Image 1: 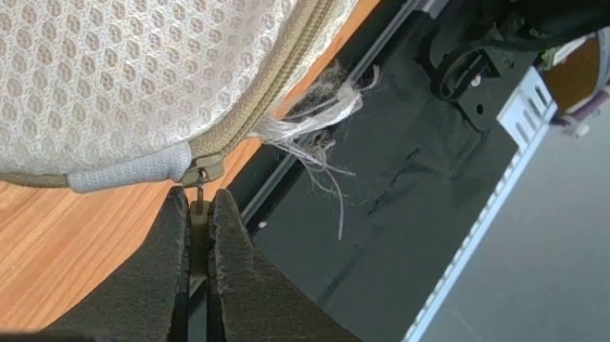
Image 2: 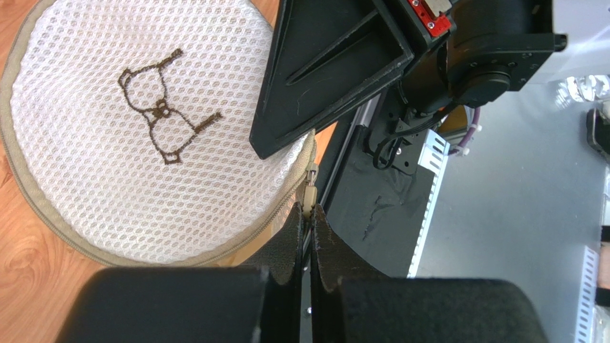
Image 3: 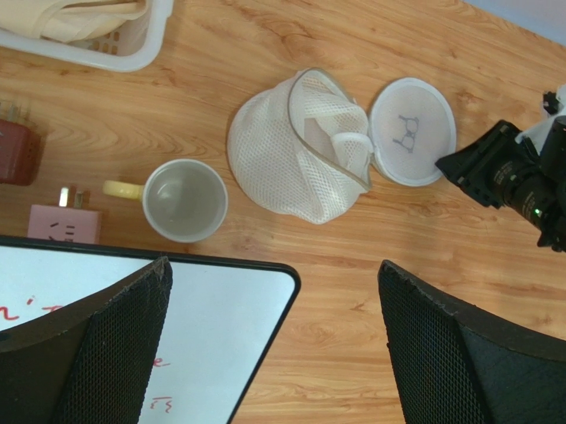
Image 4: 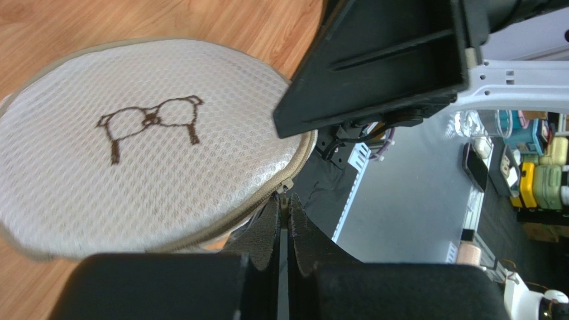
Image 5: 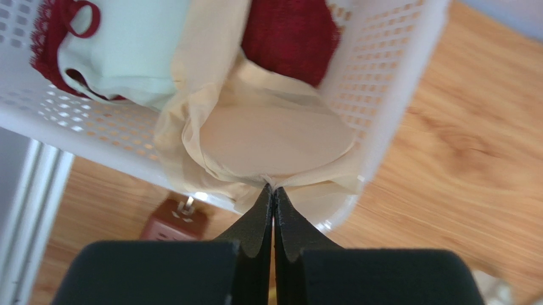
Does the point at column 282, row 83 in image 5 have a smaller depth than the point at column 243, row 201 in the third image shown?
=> yes
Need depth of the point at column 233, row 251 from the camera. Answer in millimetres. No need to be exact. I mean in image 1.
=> 108 mm
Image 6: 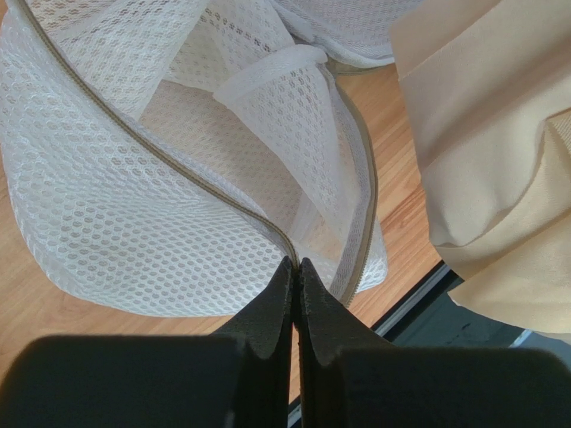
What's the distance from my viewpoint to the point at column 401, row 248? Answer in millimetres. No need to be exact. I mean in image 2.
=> 335 mm
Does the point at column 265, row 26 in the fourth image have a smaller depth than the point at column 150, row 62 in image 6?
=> no
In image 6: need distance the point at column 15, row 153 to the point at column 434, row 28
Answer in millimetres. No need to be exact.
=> 159 mm
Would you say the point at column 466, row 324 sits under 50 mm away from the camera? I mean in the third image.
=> no
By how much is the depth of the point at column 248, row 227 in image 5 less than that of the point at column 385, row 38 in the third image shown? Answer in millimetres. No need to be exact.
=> 479 mm
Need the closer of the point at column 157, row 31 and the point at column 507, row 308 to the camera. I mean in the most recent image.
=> the point at column 507, row 308
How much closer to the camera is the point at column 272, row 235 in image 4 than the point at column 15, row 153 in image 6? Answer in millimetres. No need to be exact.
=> 64 mm
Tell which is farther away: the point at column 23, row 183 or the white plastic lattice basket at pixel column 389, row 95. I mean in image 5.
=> the point at column 23, row 183
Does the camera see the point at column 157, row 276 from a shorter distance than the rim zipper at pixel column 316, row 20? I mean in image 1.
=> yes
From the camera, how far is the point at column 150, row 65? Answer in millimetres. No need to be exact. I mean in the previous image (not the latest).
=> 233 mm
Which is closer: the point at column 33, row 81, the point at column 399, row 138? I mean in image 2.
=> the point at column 33, row 81
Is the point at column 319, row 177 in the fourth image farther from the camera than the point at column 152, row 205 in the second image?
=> yes
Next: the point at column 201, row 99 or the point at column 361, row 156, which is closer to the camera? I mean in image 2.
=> the point at column 201, row 99
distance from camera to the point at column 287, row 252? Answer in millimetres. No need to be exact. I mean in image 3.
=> 516 mm
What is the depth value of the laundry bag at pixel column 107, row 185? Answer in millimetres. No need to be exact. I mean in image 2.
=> 162 mm
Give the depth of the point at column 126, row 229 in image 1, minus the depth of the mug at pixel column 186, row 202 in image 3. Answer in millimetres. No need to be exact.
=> -130 mm
